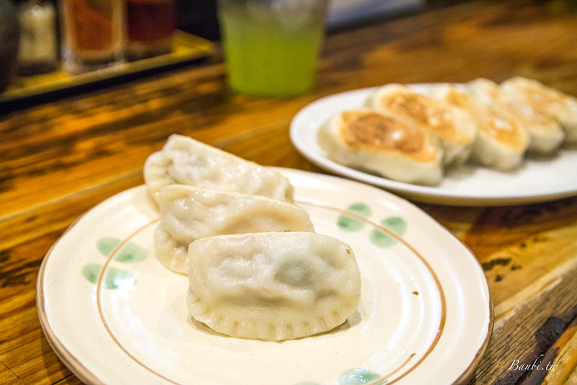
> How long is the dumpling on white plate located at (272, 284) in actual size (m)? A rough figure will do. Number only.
0.07
